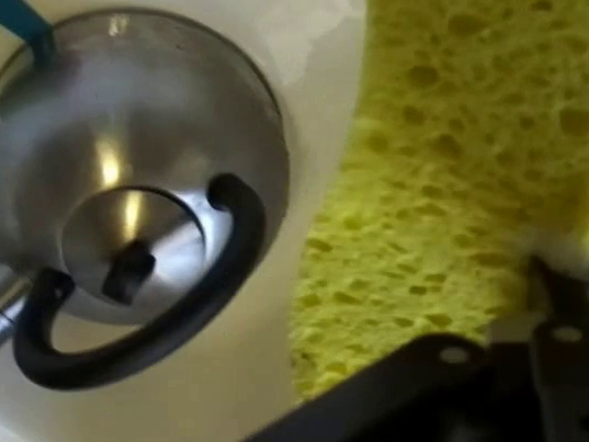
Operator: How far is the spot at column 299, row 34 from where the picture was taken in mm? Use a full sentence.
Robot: Looking through the camera, the spot at column 299, row 34 is about 542 mm away.
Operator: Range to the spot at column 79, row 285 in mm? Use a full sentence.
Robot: The camera depth at the spot at column 79, row 285 is 459 mm.
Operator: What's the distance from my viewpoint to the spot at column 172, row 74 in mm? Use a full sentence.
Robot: From where the picture was taken, the spot at column 172, row 74 is about 489 mm away.
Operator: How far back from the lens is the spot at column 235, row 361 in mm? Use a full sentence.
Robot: The z-distance from the camera to the spot at column 235, row 361 is 643 mm.
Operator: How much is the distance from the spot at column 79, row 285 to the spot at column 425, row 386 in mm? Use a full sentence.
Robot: Measured point to point, the spot at column 79, row 285 and the spot at column 425, row 386 are 373 mm apart.
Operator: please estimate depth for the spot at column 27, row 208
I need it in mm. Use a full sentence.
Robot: The camera depth at the spot at column 27, row 208 is 466 mm.
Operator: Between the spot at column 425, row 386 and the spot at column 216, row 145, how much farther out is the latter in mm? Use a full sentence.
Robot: In this image, the spot at column 216, row 145 is behind the spot at column 425, row 386 by roughly 370 mm.
